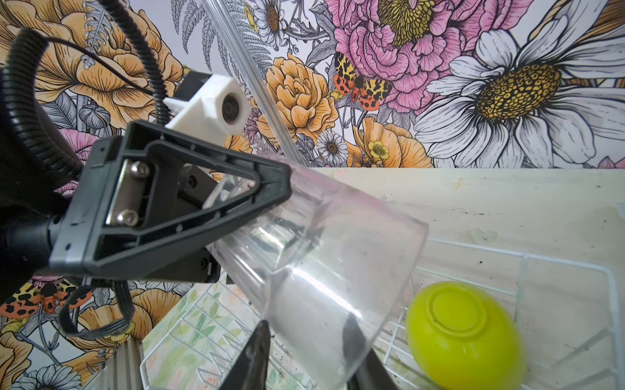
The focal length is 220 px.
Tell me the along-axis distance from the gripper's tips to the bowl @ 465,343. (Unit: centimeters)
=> approximately 6.5 centimeters
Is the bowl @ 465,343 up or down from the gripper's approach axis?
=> down
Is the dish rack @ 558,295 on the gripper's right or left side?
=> right
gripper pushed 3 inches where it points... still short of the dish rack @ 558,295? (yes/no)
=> yes
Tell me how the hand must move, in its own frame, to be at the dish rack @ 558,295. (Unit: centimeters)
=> 30.2 centimeters right, then 11.7 centimeters down, then 12.2 centimeters forward
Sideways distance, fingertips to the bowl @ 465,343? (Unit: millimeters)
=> 151 millimeters right
